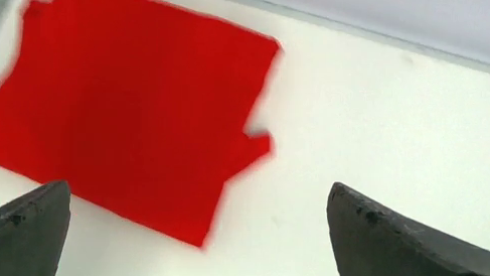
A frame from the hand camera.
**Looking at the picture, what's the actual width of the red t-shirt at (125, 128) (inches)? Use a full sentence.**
The red t-shirt at (125, 128) is roughly 10.5 inches across.

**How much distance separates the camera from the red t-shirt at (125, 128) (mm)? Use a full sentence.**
Relative to the camera, the red t-shirt at (125, 128) sits at a depth of 416 millimeters.

